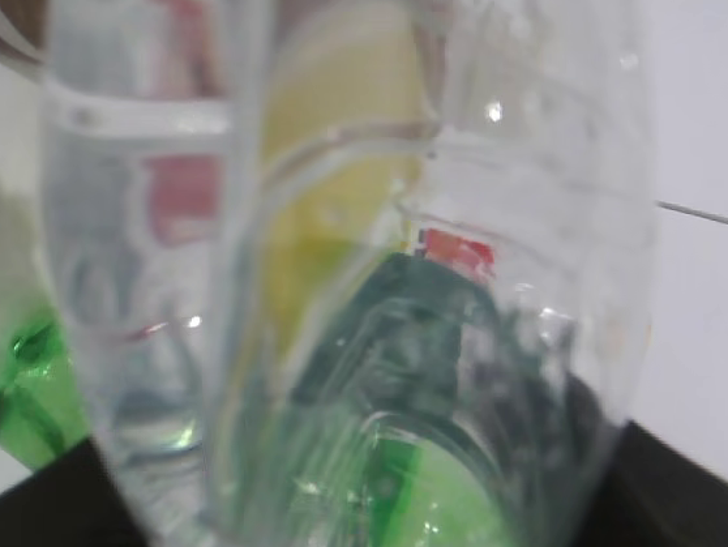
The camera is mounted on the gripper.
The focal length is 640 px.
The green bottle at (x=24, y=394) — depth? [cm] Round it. 24 centimetres.
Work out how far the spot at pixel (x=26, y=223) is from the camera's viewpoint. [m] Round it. The depth is 0.22 metres.
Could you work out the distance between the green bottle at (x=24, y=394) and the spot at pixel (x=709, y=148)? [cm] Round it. Estimated: 34 centimetres.
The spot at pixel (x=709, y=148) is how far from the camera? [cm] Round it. 34 centimetres from the camera.
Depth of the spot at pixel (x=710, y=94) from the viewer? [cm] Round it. Somewhere near 34 centimetres.
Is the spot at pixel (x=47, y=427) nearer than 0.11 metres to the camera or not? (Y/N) N
